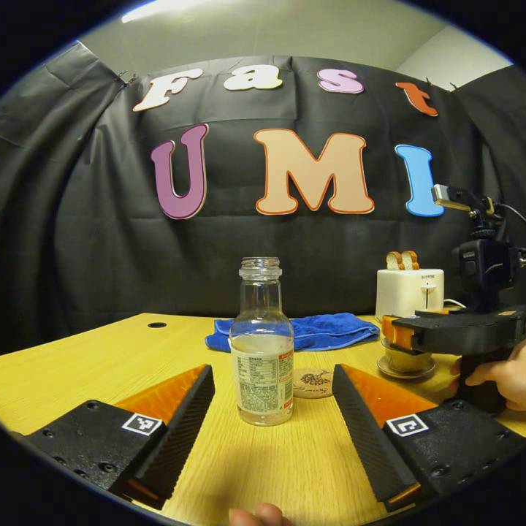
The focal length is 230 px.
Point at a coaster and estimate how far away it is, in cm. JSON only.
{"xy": [313, 382], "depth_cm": 28.1}
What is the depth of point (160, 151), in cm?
56.8
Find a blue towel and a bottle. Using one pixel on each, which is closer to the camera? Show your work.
Blue towel: pixel (325, 331), depth ≈ 45.7 cm
Bottle: pixel (261, 329), depth ≈ 18.4 cm
Compare the depths: 18.4 < 45.7
Answer: bottle
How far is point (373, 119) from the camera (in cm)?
59.5
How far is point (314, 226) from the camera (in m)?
0.608
